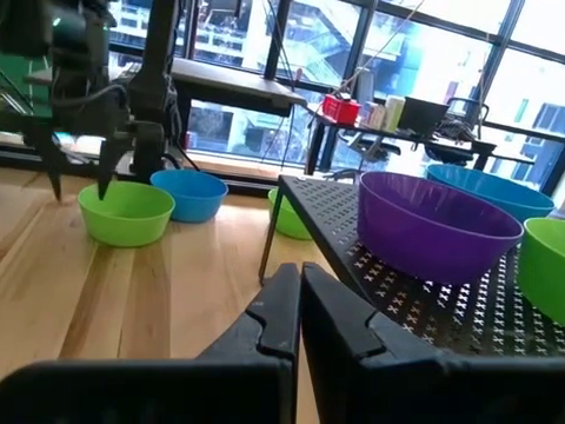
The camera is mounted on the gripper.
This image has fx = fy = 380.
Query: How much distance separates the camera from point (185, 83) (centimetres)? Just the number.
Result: 110.0
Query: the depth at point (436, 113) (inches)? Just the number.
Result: 108.8
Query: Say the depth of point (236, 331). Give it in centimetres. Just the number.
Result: 6.6
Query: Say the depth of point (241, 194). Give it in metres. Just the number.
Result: 0.719
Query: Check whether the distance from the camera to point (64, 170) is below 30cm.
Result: no
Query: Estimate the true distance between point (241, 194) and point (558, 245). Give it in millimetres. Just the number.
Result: 513
